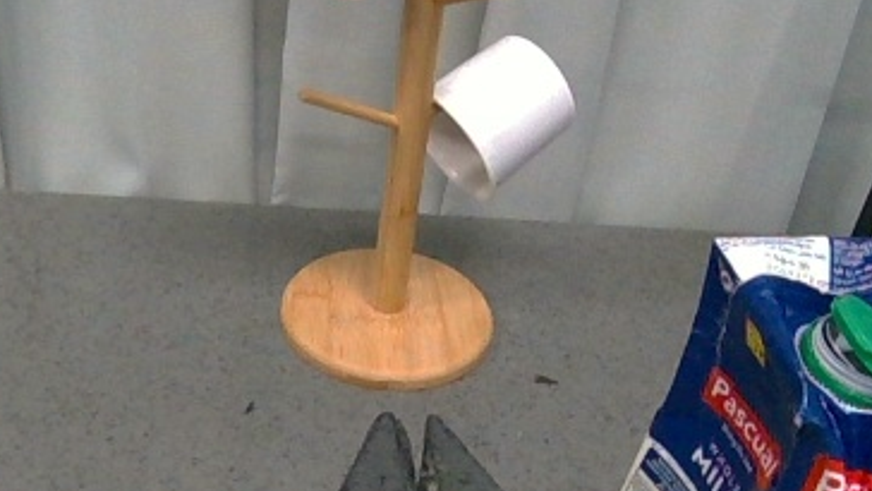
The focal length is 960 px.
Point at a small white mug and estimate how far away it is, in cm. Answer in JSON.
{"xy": [504, 104], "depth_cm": 50.7}
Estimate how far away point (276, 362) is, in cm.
56.0
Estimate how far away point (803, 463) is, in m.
0.27
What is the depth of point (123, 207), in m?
0.70
